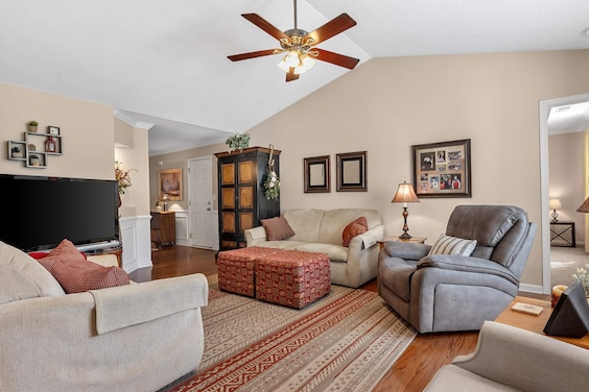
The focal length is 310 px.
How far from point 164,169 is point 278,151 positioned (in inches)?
152

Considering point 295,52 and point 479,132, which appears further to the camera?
point 479,132

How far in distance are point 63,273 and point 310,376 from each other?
1.50 metres

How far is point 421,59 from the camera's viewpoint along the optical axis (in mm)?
3997

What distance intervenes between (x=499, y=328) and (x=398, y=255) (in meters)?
2.04

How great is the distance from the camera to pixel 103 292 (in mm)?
1544

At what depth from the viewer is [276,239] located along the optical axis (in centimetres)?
459

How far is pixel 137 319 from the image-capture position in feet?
5.26

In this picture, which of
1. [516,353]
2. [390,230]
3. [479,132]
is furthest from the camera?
[390,230]

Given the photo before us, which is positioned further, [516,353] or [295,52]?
[295,52]

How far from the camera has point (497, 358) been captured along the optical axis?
1117mm

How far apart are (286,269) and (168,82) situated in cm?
279

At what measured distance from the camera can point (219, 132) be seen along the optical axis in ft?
19.5

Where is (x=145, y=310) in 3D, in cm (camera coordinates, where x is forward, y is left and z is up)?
(162, 75, -58)

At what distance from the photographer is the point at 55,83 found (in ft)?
11.9

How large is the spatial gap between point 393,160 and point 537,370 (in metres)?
3.45

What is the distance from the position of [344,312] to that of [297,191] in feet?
8.84

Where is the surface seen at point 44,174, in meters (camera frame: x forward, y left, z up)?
(3.75, 2.87, 0.25)

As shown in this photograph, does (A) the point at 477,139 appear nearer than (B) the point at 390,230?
Yes

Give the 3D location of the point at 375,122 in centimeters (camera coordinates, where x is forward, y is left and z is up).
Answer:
(441, -117, 105)

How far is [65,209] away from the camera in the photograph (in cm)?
353

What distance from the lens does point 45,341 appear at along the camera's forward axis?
4.56 feet

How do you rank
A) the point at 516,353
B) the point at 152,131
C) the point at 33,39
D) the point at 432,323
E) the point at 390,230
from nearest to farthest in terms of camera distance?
the point at 516,353
the point at 432,323
the point at 33,39
the point at 390,230
the point at 152,131
